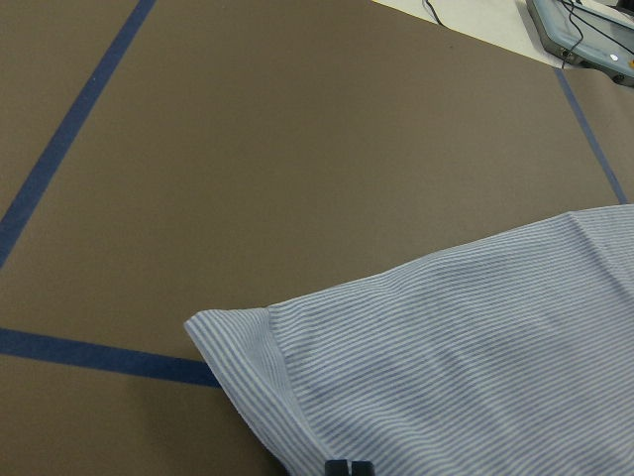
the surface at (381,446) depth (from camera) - 18.9 cm.
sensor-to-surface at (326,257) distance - 24.7 cm.
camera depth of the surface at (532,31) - 84.3 cm.
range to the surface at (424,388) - 21.4 cm.
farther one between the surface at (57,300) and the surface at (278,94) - The surface at (278,94).
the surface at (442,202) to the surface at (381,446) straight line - 16.8 cm.
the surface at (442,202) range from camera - 30.4 cm.
